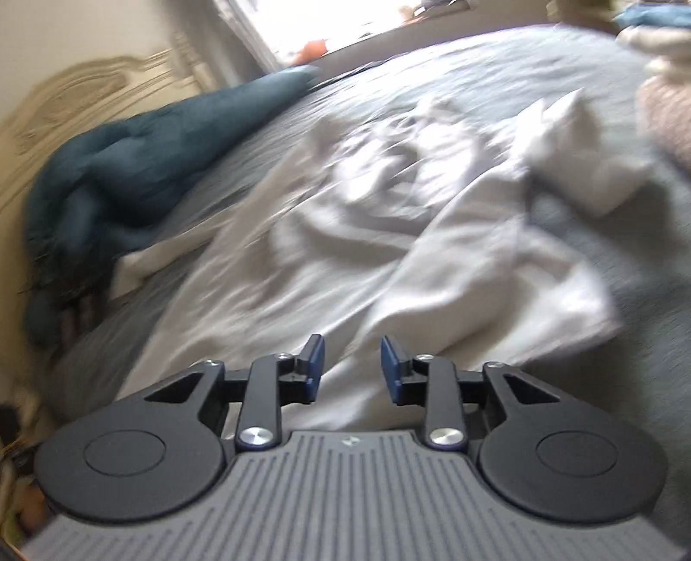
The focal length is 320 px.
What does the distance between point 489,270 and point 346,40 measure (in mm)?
2829

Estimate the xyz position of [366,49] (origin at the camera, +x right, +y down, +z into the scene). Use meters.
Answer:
(0.106, -1.498, 1.855)

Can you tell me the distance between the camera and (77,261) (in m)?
0.637

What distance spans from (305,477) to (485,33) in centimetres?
235.0

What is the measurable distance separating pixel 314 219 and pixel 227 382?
31.5cm

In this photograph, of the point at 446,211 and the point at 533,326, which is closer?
the point at 533,326

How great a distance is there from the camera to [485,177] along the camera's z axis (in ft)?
0.876

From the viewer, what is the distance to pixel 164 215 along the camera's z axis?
87.5cm

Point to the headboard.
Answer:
(87, 99)

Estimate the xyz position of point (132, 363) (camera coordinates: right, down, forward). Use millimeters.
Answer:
(-309, 136, 367)

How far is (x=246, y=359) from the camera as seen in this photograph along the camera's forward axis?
10.92 inches

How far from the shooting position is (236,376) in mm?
86

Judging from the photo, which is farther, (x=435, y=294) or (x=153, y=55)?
(x=153, y=55)

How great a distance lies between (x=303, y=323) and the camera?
0.924 ft

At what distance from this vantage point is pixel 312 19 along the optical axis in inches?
90.63

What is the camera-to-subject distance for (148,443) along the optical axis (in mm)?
48

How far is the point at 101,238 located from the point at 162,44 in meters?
1.512

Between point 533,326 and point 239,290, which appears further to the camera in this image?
point 239,290
